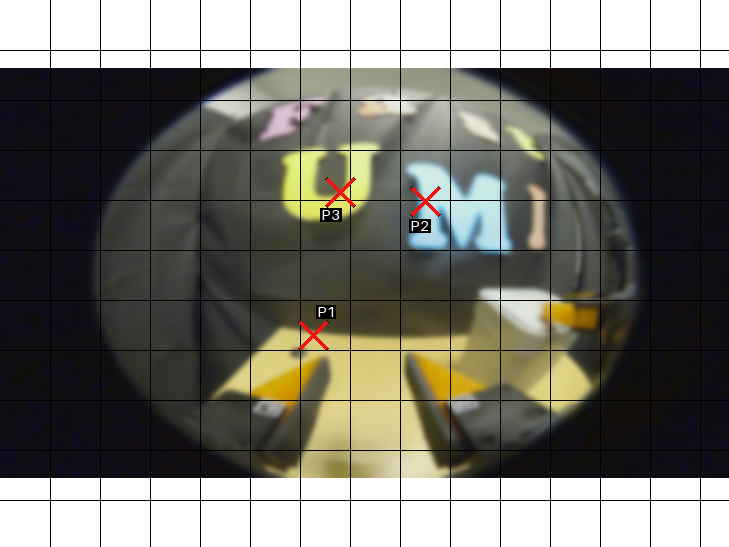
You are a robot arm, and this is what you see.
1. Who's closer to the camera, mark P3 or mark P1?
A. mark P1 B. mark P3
B
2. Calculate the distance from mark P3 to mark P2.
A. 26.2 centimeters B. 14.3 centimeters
A
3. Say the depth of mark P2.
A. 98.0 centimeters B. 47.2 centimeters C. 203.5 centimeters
B
